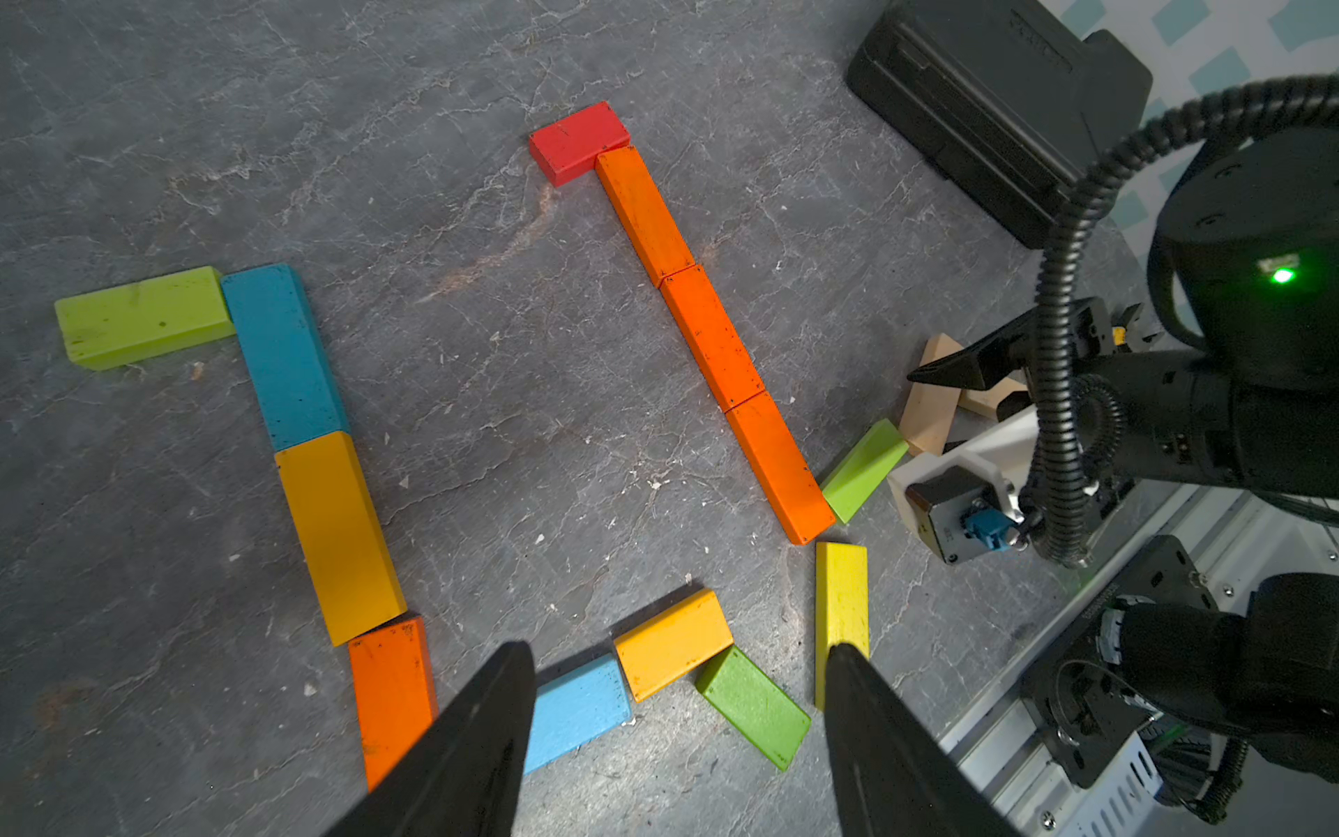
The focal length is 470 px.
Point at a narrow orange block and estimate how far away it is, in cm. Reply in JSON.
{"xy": [388, 655], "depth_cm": 21.6}
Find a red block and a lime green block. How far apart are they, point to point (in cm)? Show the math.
Red block: pixel (579, 137), depth ~ 30.5 cm
Lime green block: pixel (127, 323), depth ~ 21.8 cm
Gap across the image ~ 23.2 cm
Depth gap = 30.5 - 21.8 = 8.7 cm
Distance = sqrt(gap across the image**2 + depth gap**2) = sqrt(23.2**2 + 8.7**2) = 24.8 cm
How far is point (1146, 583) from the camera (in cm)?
34.8
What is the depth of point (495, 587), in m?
0.25
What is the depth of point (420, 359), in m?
0.26
